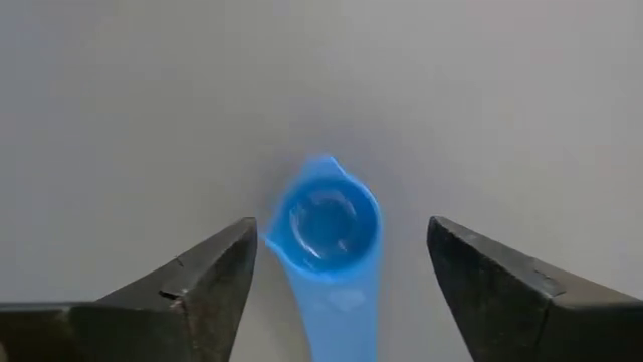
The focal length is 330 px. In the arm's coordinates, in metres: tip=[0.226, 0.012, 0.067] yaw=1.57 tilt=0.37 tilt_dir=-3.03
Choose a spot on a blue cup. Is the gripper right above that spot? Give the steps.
Blue cup: at (327, 226)
Going straight down, the gripper lands at: (347, 219)
Offset right in the picture: about -0.010 m
Offset up in the picture: about -0.004 m
Picture right, in the arm's axes = (cos(yaw), sin(yaw)) = (cos(1.57), sin(1.57)) = (0.001, 1.000)
Picture up, in the arm's axes = (-sin(yaw), cos(yaw)) = (-1.000, 0.001)
Move = offset right * picture right + offset up * picture up = -0.010 * (0.001, 1.000) + (-0.004) * (-1.000, 0.001) = (0.004, -0.010) m
Goal = tip + move = (0.226, 0.012) + (0.004, -0.010) = (0.230, 0.002) m
Length of the move = sqrt(0.004^2 + (-0.010)^2) = 0.011 m
Lined up (within 0.02 m)? 0.011 < 0.02, so yes
